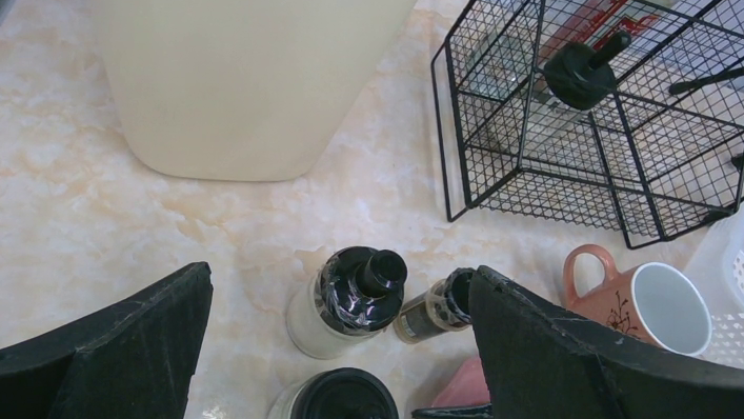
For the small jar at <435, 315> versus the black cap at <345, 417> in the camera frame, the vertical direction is up.
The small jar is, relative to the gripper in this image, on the right.
